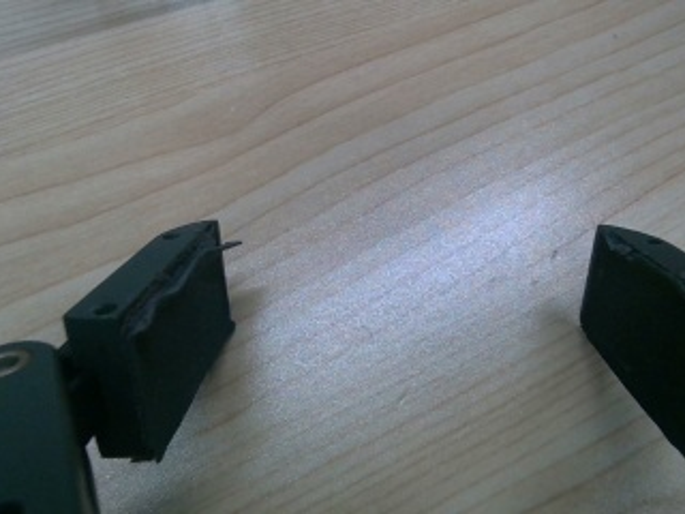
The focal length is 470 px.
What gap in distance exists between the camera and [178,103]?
0.435ft

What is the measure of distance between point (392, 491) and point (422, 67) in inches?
4.48

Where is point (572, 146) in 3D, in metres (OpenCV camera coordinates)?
(0.064, -0.031, 0.124)

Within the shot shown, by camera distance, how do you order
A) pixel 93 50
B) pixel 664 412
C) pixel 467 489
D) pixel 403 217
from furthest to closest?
1. pixel 93 50
2. pixel 403 217
3. pixel 467 489
4. pixel 664 412

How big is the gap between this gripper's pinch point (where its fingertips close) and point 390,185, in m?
0.023

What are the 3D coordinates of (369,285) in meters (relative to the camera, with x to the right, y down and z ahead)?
(0.006, 0.007, 0.109)

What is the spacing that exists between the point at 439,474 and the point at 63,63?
0.490ft

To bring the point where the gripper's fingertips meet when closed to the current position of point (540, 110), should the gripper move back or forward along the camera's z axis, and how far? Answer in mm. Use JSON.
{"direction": "forward", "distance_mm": 19}

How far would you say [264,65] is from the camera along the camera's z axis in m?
0.139

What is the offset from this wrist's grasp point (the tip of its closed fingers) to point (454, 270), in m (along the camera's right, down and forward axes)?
(0.009, 0.001, -0.001)

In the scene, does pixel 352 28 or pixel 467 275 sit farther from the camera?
pixel 352 28

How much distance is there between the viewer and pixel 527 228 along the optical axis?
0.374 feet

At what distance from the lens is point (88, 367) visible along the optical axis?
0.213ft

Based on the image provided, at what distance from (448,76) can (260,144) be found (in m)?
0.059

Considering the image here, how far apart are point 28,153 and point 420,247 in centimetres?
10.4

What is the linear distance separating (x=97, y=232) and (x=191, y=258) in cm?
5.0

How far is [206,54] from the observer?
14.1 centimetres

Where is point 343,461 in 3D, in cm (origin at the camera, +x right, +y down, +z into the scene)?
(0.0, 4.1, 9.3)

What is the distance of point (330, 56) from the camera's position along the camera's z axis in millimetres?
140

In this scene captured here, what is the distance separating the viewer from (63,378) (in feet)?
0.207

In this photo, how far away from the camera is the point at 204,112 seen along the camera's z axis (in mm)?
131

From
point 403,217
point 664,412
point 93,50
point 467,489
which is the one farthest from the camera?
point 93,50

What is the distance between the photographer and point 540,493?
89 millimetres

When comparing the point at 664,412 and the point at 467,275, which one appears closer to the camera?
the point at 664,412

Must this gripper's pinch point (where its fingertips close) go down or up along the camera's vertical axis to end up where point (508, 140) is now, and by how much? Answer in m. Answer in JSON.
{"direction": "up", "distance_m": 0.034}

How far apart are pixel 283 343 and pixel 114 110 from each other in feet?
0.271

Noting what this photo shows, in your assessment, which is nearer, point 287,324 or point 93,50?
point 287,324
